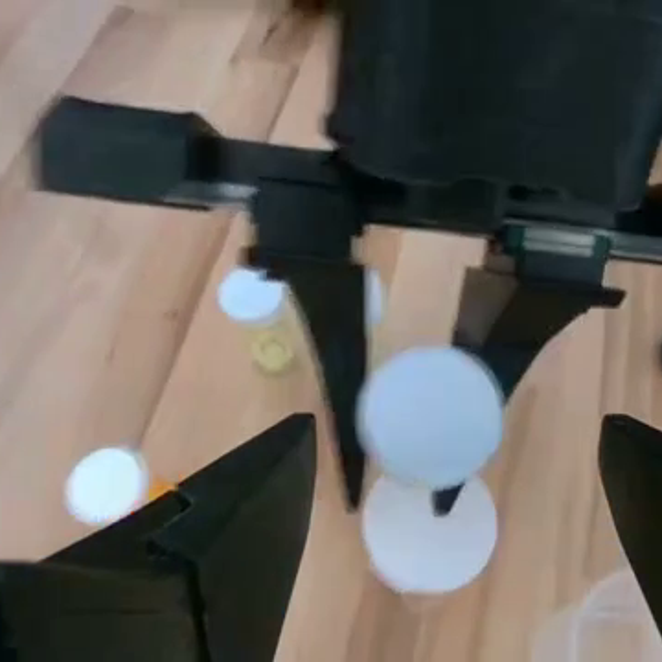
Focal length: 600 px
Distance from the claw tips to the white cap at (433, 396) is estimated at 1.0 cm.
